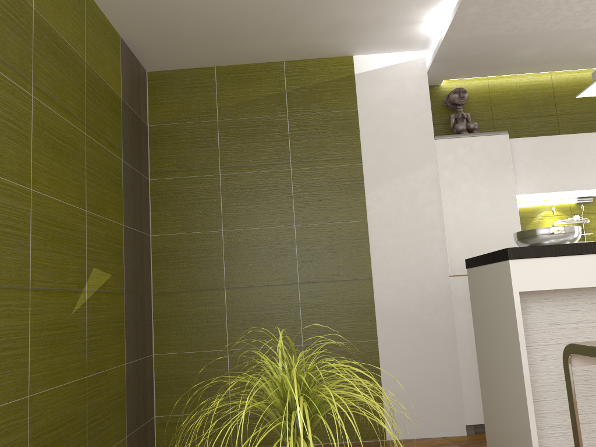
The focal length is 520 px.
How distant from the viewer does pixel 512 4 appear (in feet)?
10.4

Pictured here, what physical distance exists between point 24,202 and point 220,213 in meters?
1.71

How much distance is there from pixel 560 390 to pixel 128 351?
93.2 inches

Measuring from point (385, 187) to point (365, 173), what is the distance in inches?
6.7

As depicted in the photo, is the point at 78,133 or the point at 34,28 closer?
the point at 34,28

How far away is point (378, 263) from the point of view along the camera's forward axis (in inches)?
143

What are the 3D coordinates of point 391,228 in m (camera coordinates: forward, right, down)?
(3.67, 0.66, 0.04)

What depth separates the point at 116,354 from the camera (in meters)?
2.94

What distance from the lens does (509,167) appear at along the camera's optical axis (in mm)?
3708

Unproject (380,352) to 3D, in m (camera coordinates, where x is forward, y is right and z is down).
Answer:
(3.55, 0.57, 0.89)

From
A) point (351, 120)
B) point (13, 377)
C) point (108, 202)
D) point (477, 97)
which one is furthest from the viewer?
point (477, 97)

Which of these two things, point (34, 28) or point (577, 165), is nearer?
point (34, 28)

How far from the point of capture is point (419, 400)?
3.49 metres

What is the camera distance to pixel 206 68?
390 cm

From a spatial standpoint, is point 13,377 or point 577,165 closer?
point 13,377

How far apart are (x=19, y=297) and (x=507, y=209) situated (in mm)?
3081

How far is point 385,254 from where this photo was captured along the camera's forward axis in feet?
12.0

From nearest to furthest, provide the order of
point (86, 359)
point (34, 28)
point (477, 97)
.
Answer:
point (34, 28) < point (86, 359) < point (477, 97)

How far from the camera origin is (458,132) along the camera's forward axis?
3.99m

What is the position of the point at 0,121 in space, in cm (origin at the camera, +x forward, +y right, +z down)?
(199, -114, -39)

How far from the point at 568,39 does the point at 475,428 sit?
110 inches

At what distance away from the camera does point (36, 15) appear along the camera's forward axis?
91.0 inches

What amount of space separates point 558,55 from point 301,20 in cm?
203
